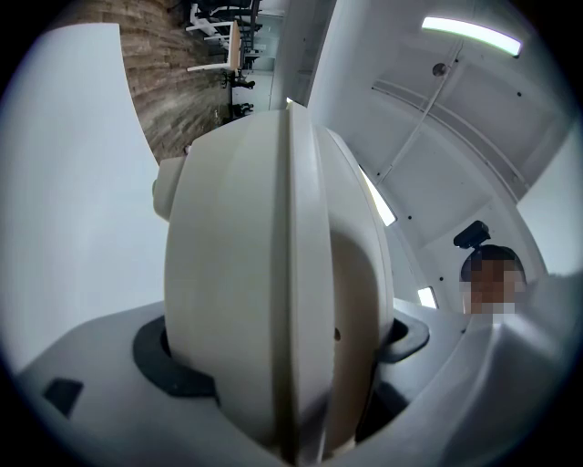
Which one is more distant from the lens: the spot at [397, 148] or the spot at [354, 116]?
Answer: The spot at [354, 116]
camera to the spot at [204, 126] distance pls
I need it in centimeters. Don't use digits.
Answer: Two hundred twenty-three centimetres
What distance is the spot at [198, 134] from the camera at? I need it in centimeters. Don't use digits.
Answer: One hundred ninety-seven centimetres
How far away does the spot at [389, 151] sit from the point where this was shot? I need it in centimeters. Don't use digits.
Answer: One hundred ninety-eight centimetres
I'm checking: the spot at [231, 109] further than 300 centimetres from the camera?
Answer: Yes
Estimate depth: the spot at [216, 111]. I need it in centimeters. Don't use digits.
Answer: Two hundred eighty-eight centimetres
